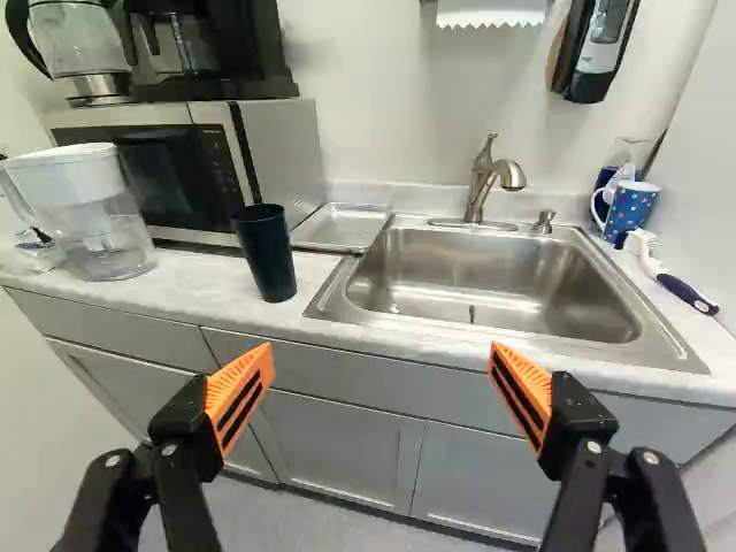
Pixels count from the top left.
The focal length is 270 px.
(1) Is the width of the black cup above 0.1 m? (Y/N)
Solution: N.
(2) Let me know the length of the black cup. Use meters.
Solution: Measured end to end, the black cup is approximately 0.179 m.
